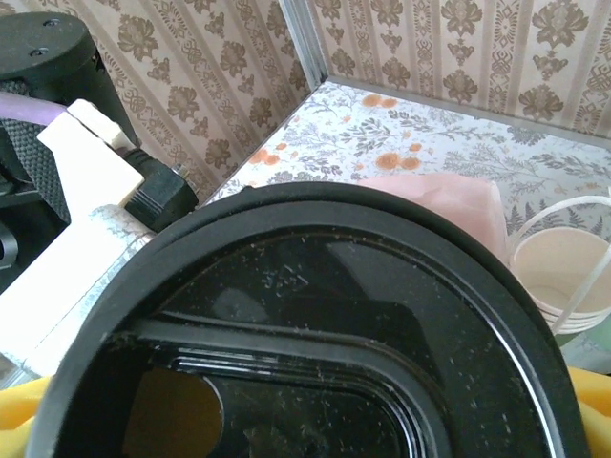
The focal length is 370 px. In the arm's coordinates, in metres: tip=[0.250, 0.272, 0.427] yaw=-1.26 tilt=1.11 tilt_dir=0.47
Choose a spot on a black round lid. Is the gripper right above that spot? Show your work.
Black round lid: at (350, 326)
Where the gripper would land: below the image
Offset right in the image ≈ 0.016 m
Offset up in the image ≈ -0.001 m
Image right, in the arm's axes = (cos(yaw), sin(yaw)) = (cos(-1.26), sin(-1.26)) = (0.306, -0.952)
Image up, in the arm's axes = (-sin(yaw), cos(yaw)) = (0.952, 0.306)
Move = offset right × image right + offset up × image up = 0.016 × (0.306, -0.952) + (-0.001) × (0.952, 0.306) = (0.004, -0.016) m
Goal = tip + move = (0.250, 0.272) + (0.004, -0.016) = (0.254, 0.256) m
Length of the move = √(0.004² + (-0.016)²) = 0.016 m
Lined up (within 0.02 m)? 0.016 < 0.02, so yes
